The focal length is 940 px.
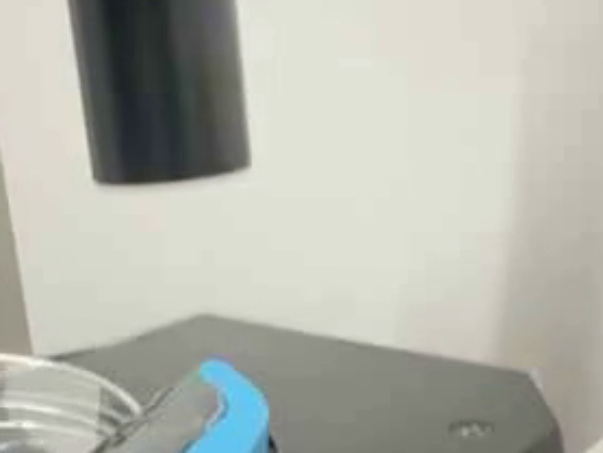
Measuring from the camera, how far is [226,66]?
0.850 feet

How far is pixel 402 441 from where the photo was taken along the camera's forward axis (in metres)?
0.266

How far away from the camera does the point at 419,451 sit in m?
0.259

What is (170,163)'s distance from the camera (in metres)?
0.253

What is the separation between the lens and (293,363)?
0.339 m

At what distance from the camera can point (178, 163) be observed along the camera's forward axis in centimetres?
25.3
